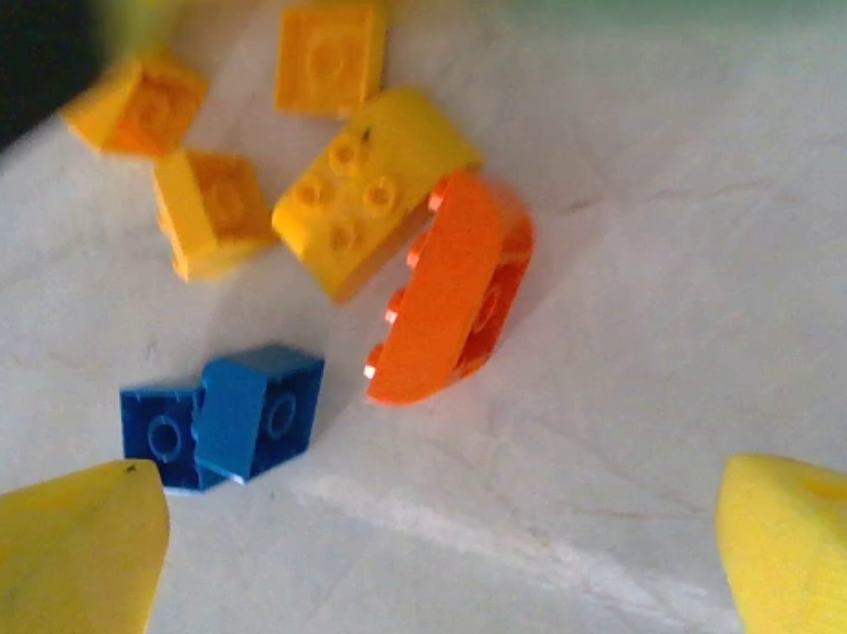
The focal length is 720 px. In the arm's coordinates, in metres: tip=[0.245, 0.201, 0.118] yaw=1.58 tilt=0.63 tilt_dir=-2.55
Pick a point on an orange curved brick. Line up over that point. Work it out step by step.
Orange curved brick: at (454, 285)
Going straight down, the gripper lands at: (588, 374)
Gap right in the image ~ -0.026 m
Gap up in the image ~ 0.025 m
Image right, in the arm's axes = (cos(yaw), sin(yaw)) = (cos(1.58), sin(1.58)) = (-0.009, 1.000)
Image up, in the arm's axes = (-sin(yaw), cos(yaw)) = (-1.000, -0.009)
Move = gap right * image right + gap up * image up = -0.026 * (-0.009, 1.000) + 0.025 * (-1.000, -0.009) = (-0.025, -0.026) m
New position = tip + move = (0.245, 0.201) + (-0.025, -0.026) = (0.220, 0.175) m
Length of the move = sqrt((-0.025)**2 + (-0.026)**2) = 0.036 m
Lined up to begin with (within 0.02 m)? 0.036 >= 0.02, so no
